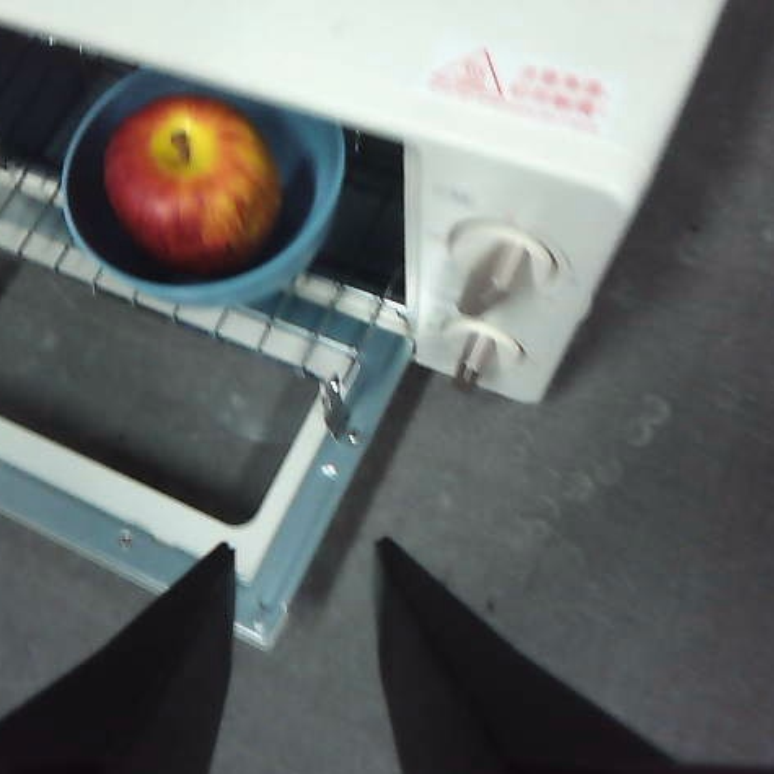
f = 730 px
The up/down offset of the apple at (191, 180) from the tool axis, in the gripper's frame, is 1.7 inches up.
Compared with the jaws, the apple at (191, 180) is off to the left.
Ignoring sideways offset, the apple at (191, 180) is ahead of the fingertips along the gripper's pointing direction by 7.7 inches.
